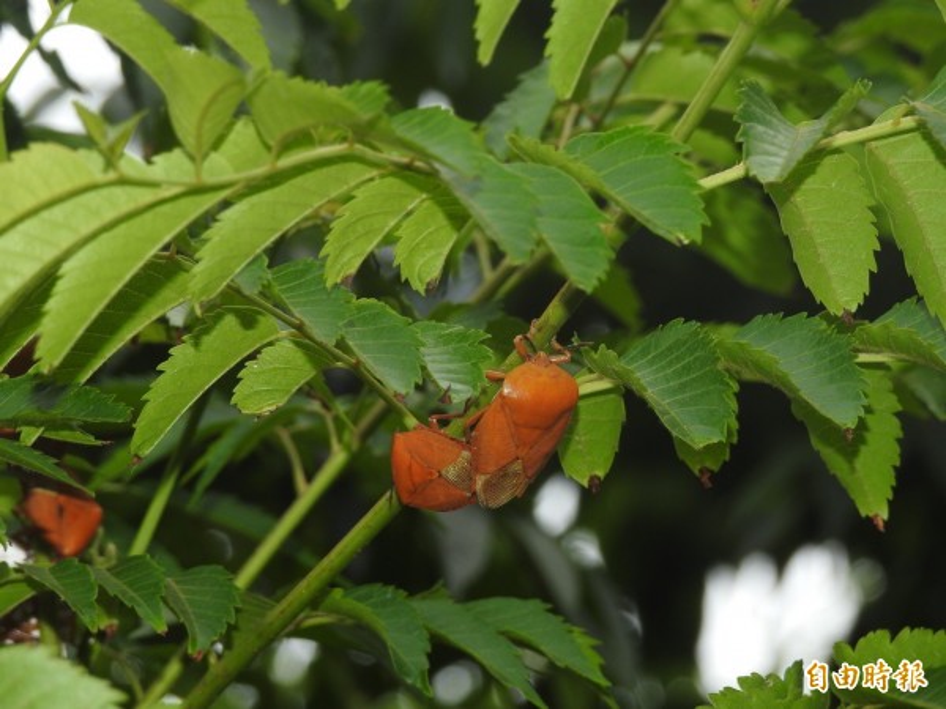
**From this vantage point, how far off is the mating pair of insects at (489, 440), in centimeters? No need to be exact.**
42 cm

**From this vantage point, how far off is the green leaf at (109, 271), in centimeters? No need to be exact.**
36 cm

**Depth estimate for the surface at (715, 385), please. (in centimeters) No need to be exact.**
40 cm

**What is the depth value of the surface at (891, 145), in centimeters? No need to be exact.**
41 cm

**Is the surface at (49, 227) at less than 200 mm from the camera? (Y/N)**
N

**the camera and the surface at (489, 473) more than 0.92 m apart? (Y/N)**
N

